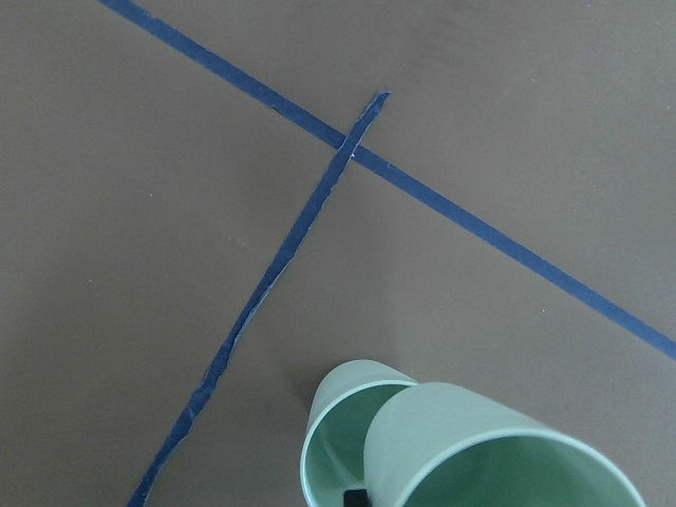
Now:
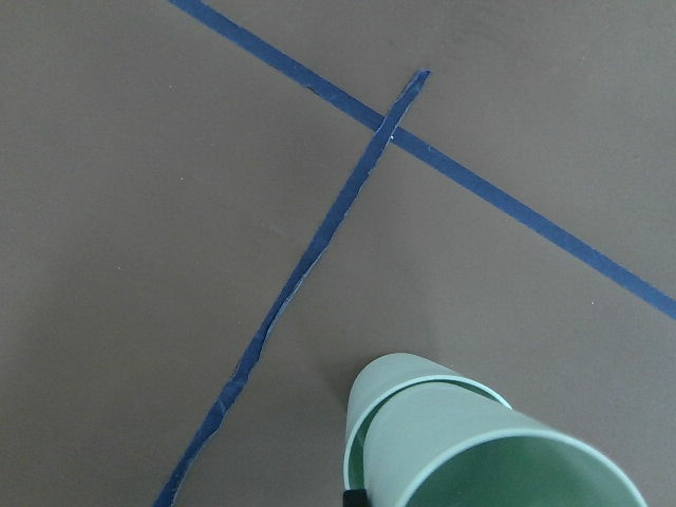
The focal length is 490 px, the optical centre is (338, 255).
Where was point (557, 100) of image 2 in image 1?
[508, 120]
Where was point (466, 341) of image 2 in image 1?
[424, 348]
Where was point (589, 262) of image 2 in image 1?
[540, 272]
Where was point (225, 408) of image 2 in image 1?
[194, 414]
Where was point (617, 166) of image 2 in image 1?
[565, 182]
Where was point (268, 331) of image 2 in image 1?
[235, 339]
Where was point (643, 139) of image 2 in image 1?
[589, 157]
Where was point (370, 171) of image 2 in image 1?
[332, 187]
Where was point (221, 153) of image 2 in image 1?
[189, 170]
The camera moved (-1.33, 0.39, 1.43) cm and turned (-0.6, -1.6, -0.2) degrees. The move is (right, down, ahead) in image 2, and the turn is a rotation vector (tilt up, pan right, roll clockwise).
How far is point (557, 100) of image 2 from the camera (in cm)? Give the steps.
Match in image 1: (508, 120)
Lens distortion: small
Corrected for the turn = (508, 120) rotated by (0.6, 1.6, 0.2) degrees = (525, 114)
Disparity in x = 525 - 557 = -32 px
Pixels from centre = 525 - 338 = 187 px
Depth = (focal length × move right - pixels from centre × move ahead) / disparity = (490 × (-1.33) - 187 × 1.43) / (-32) = (-651.7 - 267.41) / (-32) = -919.11 / (-32) = 28.7 cm
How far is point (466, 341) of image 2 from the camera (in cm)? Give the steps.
Match in image 1: (424, 348)
Lens distortion: small
Corrected for the turn = (424, 348) rotated by (0.6, 1.6, 0.2) degrees = (438, 343)
Disparity in x = 438 - 466 = -28 px
Pixels from centre = 438 - 338 = 100 px
Depth = (focal length × move right - pixels from centre × move ahead) / disparity = (490 × (-1.33) - 100 × 1.43) / (-28) = (-651.7 - 143) / (-28) = -794.7 / (-28) = 28.4 cm
